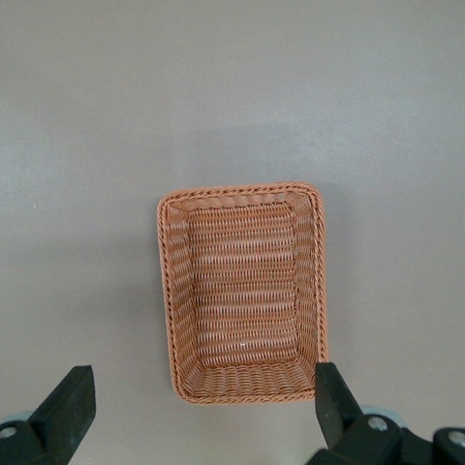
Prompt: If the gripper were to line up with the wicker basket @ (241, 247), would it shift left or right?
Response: right

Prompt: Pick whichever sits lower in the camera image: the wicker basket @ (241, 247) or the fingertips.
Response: the fingertips

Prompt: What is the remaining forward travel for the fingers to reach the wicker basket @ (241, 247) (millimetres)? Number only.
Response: 440

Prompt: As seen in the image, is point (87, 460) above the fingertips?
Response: no

